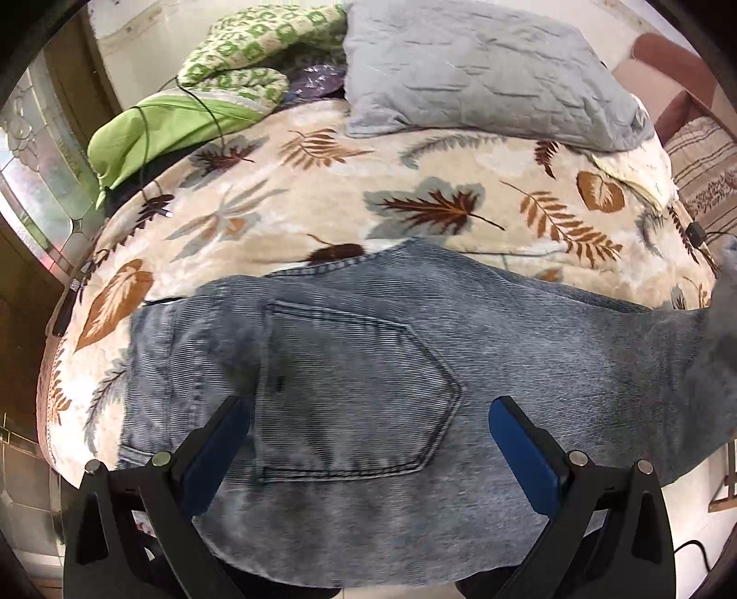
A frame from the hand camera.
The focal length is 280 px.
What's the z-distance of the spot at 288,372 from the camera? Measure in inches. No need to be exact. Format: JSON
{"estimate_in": 6}
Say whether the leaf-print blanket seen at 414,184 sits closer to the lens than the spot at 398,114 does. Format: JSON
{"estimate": true}
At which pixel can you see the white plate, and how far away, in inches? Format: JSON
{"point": null, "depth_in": null}
